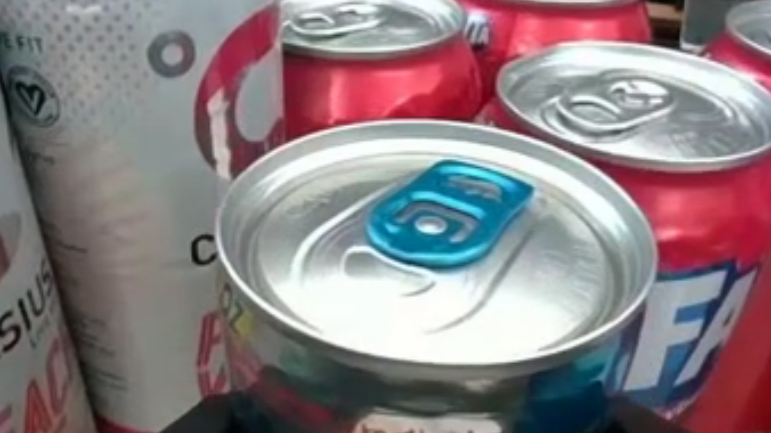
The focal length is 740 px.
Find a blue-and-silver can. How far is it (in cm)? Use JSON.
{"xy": [439, 256], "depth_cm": 8.1}
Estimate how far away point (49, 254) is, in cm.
15.0
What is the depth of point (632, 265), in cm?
8.2
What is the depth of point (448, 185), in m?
0.090
